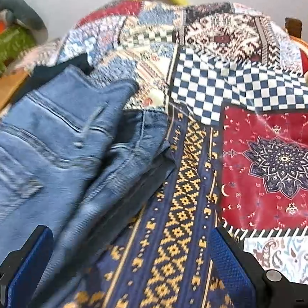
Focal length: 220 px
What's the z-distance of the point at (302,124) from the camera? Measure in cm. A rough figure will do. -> 29 cm
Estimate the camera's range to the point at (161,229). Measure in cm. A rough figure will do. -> 18 cm
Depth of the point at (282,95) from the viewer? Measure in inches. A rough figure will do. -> 12 in
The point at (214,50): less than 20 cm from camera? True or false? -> false
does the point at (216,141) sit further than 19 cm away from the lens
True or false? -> true
